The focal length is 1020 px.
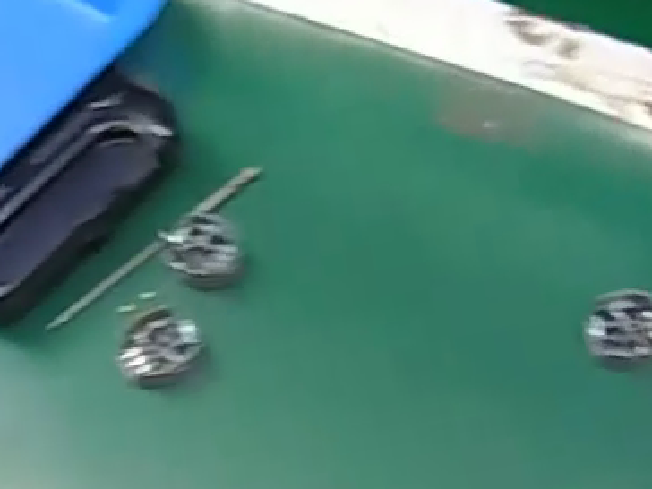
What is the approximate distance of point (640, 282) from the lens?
0.41 meters

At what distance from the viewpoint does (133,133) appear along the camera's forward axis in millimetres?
412

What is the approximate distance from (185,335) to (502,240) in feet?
0.46

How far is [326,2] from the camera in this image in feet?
1.47

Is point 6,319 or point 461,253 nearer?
point 6,319

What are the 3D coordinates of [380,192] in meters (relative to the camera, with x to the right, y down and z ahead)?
(0.023, -0.022, 0.424)

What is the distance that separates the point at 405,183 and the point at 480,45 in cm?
7.0

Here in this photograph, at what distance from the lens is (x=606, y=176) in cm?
40.4

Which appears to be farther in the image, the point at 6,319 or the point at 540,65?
the point at 540,65

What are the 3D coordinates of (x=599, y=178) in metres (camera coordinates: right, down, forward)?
(0.109, -0.027, 0.405)

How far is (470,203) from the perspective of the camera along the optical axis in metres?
0.42

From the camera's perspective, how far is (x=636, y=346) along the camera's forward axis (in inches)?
13.87

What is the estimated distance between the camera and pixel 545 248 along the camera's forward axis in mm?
421

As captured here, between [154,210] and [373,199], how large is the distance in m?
0.09

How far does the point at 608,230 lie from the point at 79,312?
0.21m

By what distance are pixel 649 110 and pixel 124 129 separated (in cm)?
21.2

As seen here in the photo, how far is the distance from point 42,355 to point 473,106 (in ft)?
0.64

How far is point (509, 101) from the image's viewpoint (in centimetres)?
40.9

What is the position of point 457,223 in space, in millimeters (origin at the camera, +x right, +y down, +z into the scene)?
(55, -9, 425)

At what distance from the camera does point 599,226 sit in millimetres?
409
